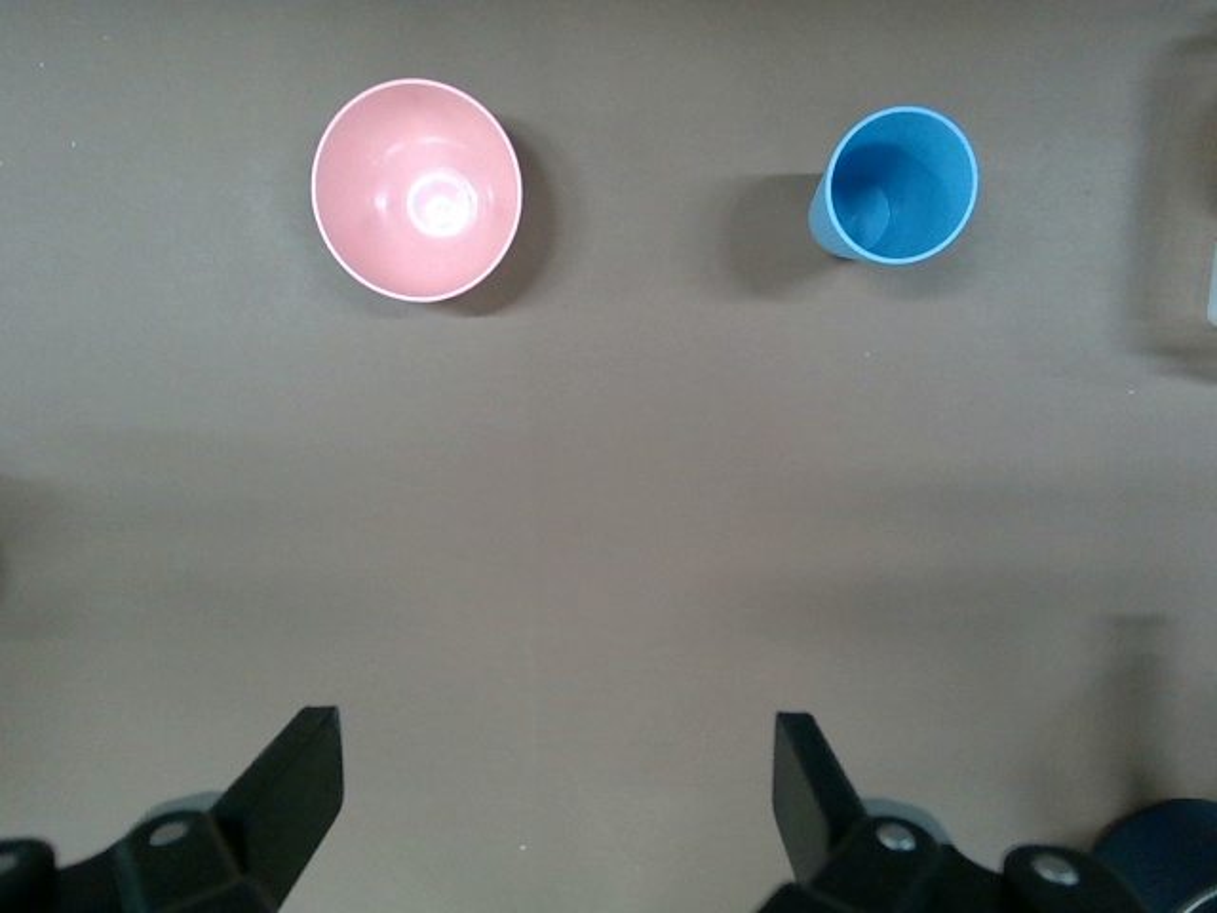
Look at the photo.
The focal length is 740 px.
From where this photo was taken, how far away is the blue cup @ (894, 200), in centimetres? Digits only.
48.8
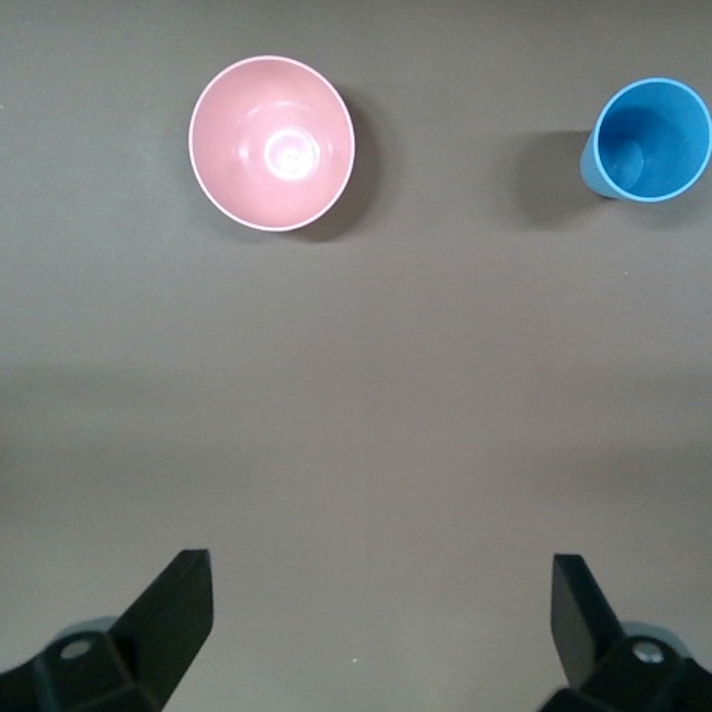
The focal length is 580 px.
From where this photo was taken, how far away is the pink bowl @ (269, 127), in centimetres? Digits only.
50.1
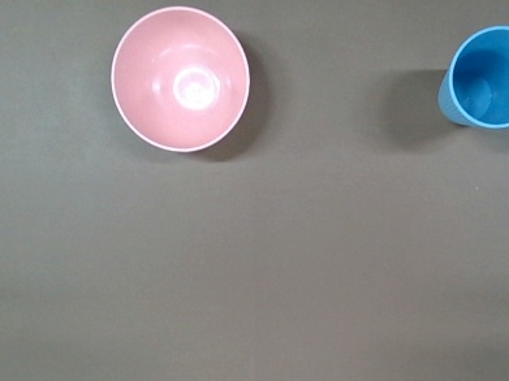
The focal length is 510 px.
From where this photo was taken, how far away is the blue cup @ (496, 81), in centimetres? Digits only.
49.9
